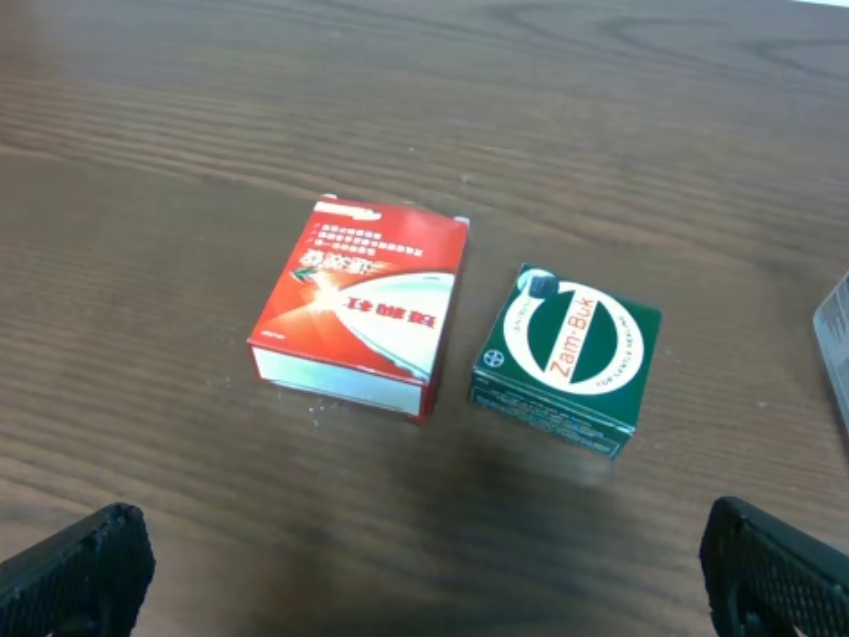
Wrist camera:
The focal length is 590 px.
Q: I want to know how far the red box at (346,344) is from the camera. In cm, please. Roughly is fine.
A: 22cm
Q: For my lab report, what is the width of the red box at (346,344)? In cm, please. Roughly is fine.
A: 7cm
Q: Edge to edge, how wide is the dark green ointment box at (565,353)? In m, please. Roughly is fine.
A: 0.06m
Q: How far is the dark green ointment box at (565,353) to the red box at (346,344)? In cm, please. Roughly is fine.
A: 8cm
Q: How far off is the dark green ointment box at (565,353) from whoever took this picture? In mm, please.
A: 227mm
